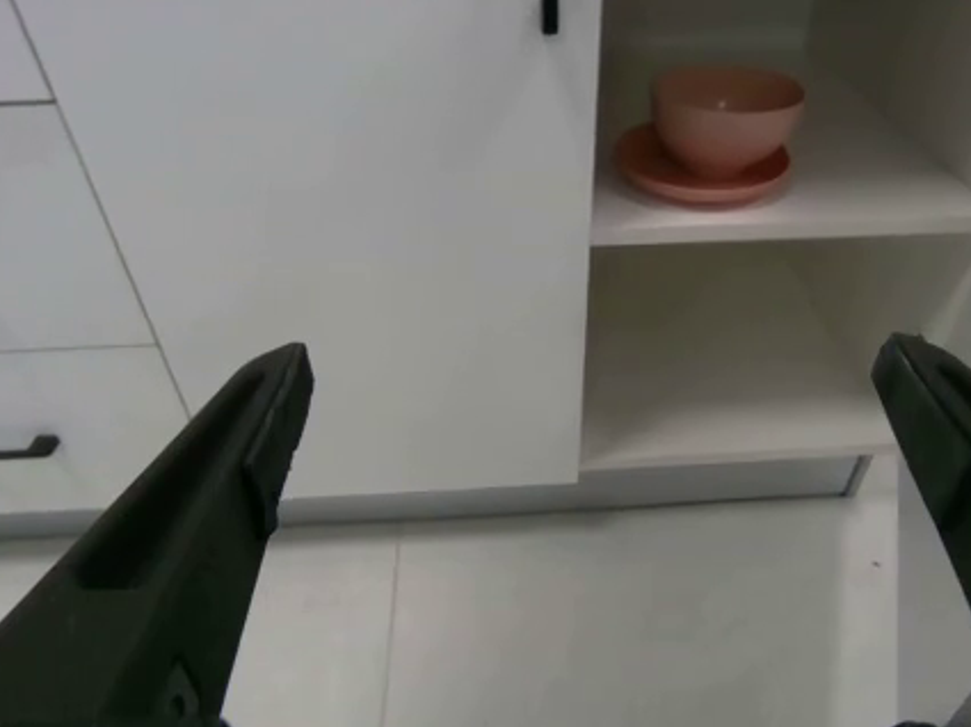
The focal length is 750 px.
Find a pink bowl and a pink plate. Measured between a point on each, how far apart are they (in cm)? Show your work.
Pink bowl: pixel (743, 124), depth ≈ 64.8 cm
Pink plate: pixel (647, 163), depth ≈ 70.1 cm
Offset across the image ≈ 7.8 cm
Depth offset = 70.1 − 64.8 = 5.3 cm
Distance = √(offset across the image² + depth offset²) = √(7.8² + 5.3²) = 9.4 cm
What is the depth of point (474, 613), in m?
0.808
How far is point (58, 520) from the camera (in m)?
0.852
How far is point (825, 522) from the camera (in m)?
0.899
